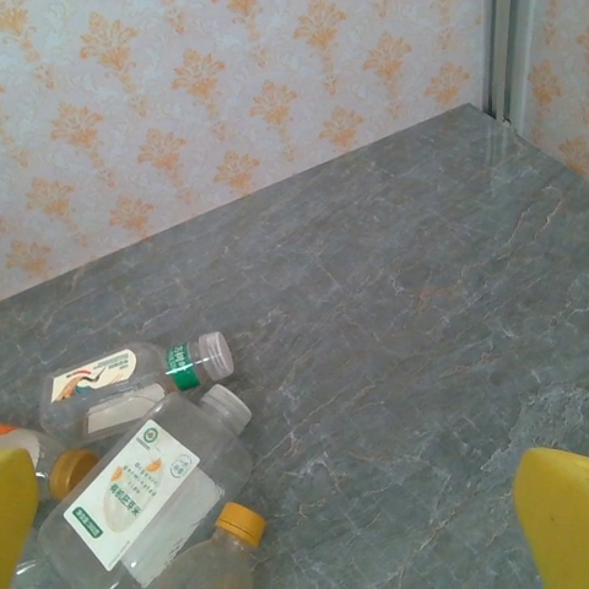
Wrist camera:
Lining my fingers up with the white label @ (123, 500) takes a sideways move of 4 in left.
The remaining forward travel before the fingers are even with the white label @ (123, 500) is 6 in.
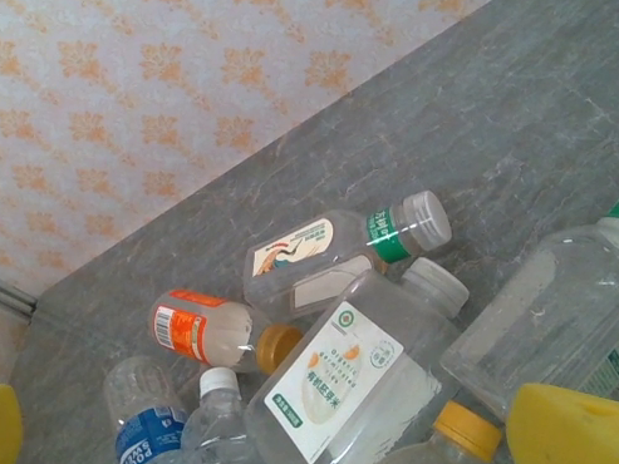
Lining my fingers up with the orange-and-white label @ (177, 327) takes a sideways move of 3 in left.
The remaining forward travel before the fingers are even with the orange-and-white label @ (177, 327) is 11 in.
